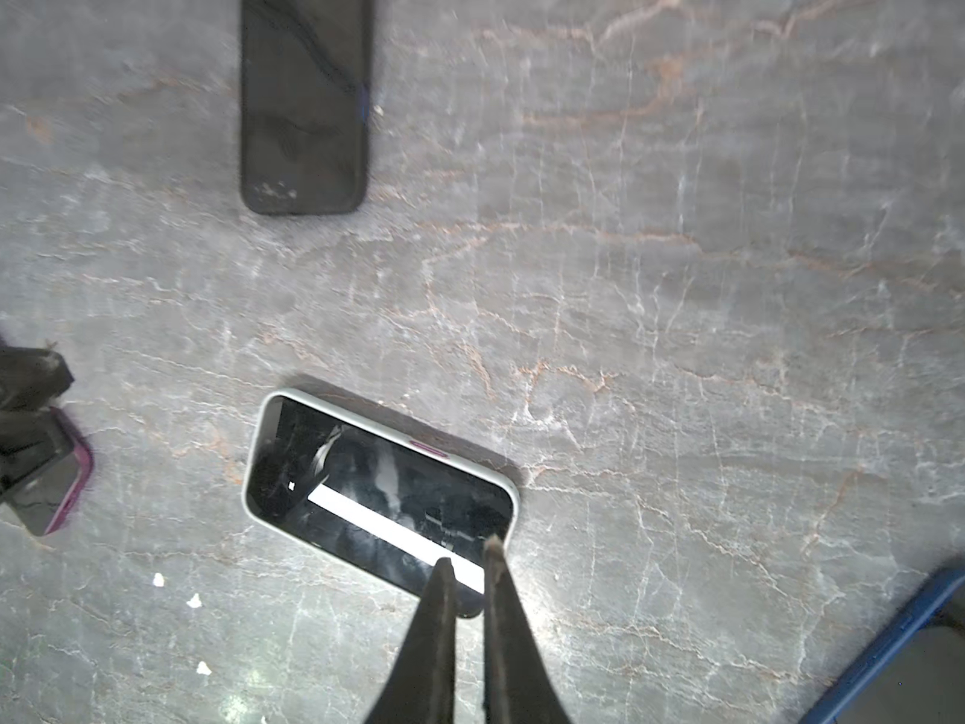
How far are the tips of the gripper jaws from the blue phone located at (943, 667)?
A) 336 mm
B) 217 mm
B
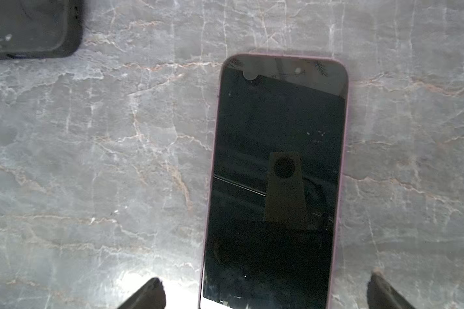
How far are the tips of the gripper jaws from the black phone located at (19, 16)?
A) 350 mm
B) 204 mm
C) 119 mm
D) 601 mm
B
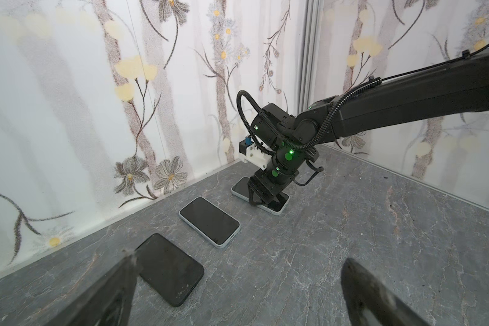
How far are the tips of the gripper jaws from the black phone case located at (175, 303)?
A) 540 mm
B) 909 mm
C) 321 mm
C
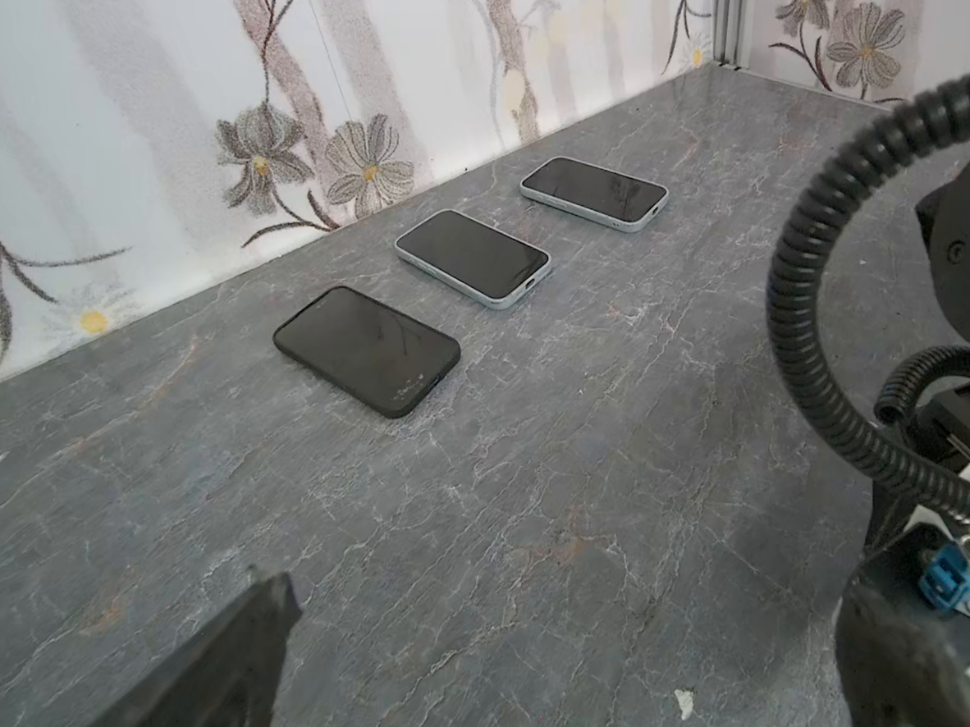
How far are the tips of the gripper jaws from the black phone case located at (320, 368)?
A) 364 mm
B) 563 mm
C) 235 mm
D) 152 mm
A
